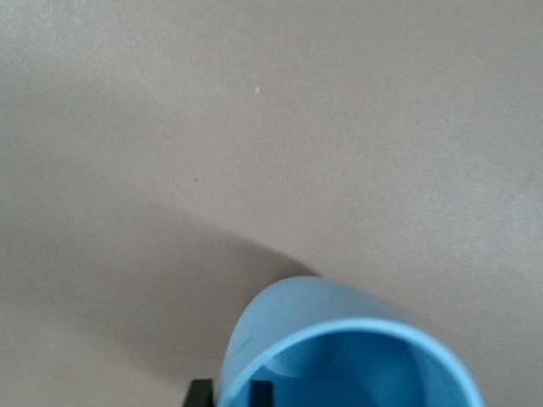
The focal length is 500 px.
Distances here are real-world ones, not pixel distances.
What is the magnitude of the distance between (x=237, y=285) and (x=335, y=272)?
4.5 cm

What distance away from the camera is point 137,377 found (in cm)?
22.8

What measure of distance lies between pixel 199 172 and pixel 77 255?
0.068 m

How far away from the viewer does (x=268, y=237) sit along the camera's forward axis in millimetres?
224

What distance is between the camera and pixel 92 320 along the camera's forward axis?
22.5 centimetres

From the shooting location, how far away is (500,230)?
226 mm

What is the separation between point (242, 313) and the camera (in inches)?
8.64

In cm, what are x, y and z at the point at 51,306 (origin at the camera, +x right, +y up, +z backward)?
(-10.2, -4.8, -22.4)

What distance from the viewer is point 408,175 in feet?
0.731

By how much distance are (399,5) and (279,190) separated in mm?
93

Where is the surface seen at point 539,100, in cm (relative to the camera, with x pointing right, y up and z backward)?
(11.7, 4.5, -22.1)

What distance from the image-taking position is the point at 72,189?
219 mm

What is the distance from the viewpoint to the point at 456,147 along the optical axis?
22.2 centimetres

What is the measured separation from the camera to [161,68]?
0.216 metres

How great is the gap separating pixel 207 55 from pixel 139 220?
0.078m

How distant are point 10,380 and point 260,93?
0.586 feet

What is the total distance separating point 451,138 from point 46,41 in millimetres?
180

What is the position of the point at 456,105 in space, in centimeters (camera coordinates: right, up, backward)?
(8.1, 4.2, -22.1)
